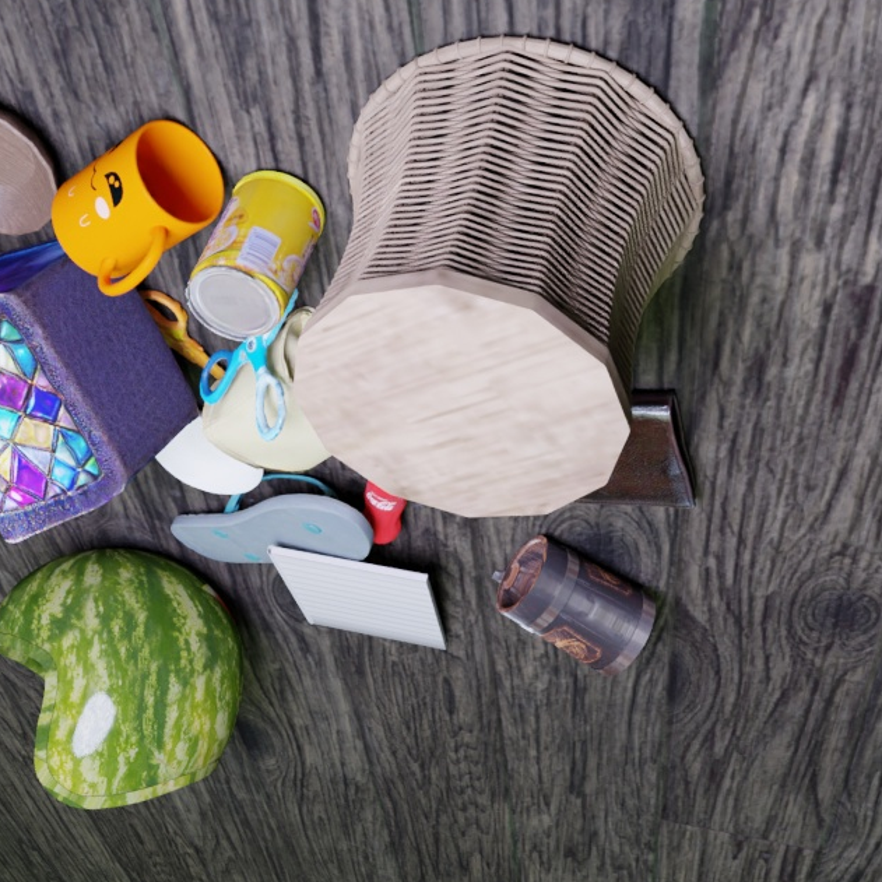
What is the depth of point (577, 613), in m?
1.061
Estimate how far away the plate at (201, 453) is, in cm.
111.6
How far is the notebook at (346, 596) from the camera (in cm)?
119.4
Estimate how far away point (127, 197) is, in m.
0.835
